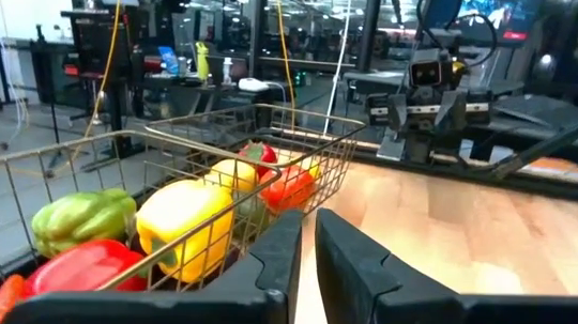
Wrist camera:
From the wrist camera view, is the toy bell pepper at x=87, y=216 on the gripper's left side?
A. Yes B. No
A. Yes

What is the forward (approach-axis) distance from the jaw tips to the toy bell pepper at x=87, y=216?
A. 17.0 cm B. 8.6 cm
A. 17.0 cm

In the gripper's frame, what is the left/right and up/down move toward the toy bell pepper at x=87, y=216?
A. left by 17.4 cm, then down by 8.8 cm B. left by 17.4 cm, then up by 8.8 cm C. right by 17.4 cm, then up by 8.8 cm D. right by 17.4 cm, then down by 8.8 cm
A. left by 17.4 cm, then down by 8.8 cm

